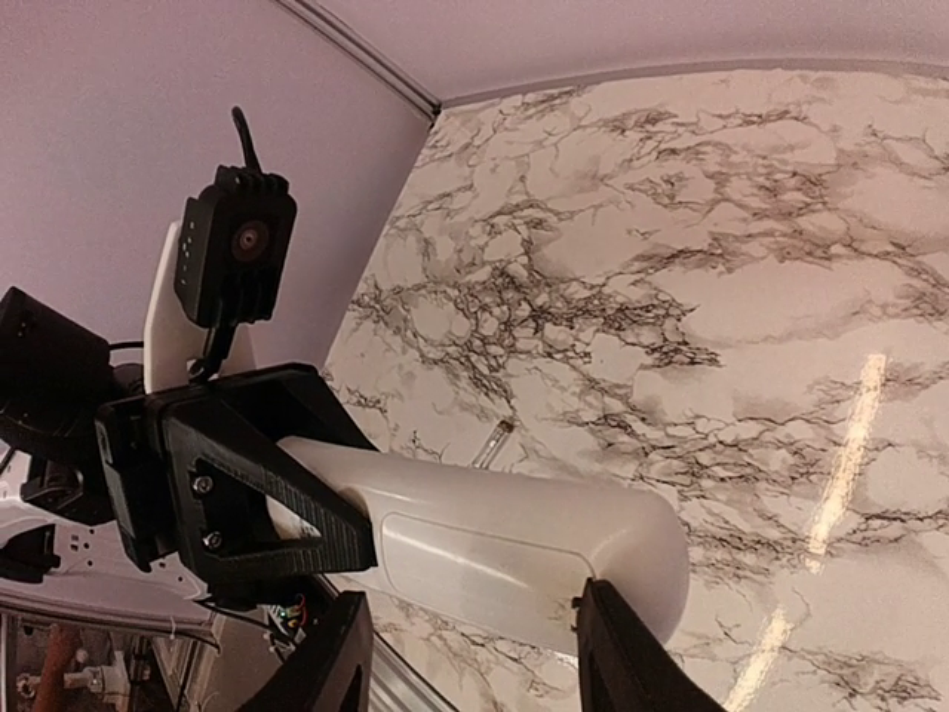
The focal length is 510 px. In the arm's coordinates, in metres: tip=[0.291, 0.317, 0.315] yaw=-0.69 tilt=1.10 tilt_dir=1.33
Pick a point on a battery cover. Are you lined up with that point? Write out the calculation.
Battery cover: pixel (482, 552)
Going straight down, the gripper lands at: (518, 605)
Gap right in the picture ≈ -0.007 m
Gap up in the picture ≈ 0.013 m
Picture right, in the arm's axes = (cos(yaw), sin(yaw)) = (cos(-0.69), sin(-0.69)) = (0.771, -0.637)
Picture up, in the arm's axes = (-sin(yaw), cos(yaw)) = (0.637, 0.771)
Move = gap right * picture right + gap up * picture up = -0.007 * (0.771, -0.637) + 0.013 * (0.637, 0.771) = (0.003, 0.014) m
Target = tip + move = (0.291, 0.317) + (0.003, 0.014) = (0.294, 0.331) m
Distance to move = sqrt(0.003^2 + 0.014^2) = 0.014 m
Lined up (within 0.02 m)? 0.014 < 0.02, so yes
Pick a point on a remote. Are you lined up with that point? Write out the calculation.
Remote: pixel (497, 522)
Going straight down, the gripper lands at: (518, 605)
Gap right in the picture ≈ -0.002 m
Gap up in the picture ≈ 0.019 m
Picture right, in the arm's axes = (cos(yaw), sin(yaw)) = (cos(-0.69), sin(-0.69)) = (0.771, -0.637)
Picture up, in the arm's axes = (-sin(yaw), cos(yaw)) = (0.637, 0.771)
Move = gap right * picture right + gap up * picture up = -0.002 * (0.771, -0.637) + 0.019 * (0.637, 0.771) = (0.011, 0.016) m
Target = tip + move = (0.291, 0.317) + (0.011, 0.016) = (0.302, 0.333) m
Distance to move = sqrt(0.011^2 + 0.016^2) = 0.019 m
Lined up (within 0.02 m)? 0.019 < 0.02, so yes
